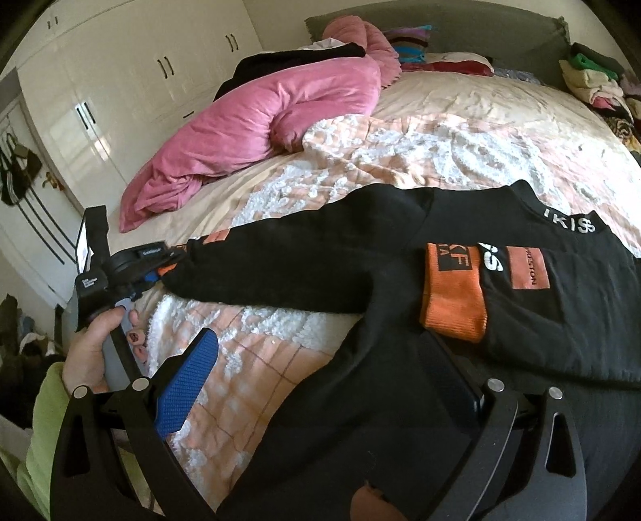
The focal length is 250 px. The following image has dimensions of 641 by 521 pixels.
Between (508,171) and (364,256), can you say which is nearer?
(364,256)

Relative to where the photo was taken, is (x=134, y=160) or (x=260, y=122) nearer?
(x=260, y=122)

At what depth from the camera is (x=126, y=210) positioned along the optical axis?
49.9 cm

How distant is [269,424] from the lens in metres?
0.140

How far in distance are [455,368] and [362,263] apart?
145mm

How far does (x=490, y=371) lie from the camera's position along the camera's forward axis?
0.425 feet

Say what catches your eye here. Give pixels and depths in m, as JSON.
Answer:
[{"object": "bed", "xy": [502, 118], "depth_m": 0.432}]

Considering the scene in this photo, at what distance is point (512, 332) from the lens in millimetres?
130

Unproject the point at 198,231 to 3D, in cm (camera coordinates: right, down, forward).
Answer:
(-20.1, -4.8, 37.4)

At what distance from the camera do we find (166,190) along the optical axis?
1.482 ft

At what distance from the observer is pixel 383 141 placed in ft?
1.369

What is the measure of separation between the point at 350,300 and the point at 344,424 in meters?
0.101

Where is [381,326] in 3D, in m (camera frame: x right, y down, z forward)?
(0.044, 0.048, 0.172)

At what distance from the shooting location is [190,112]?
5.436 ft

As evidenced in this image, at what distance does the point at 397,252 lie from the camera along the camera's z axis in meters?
0.214

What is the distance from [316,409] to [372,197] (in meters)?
0.208

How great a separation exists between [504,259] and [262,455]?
247 millimetres

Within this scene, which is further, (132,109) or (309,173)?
(132,109)
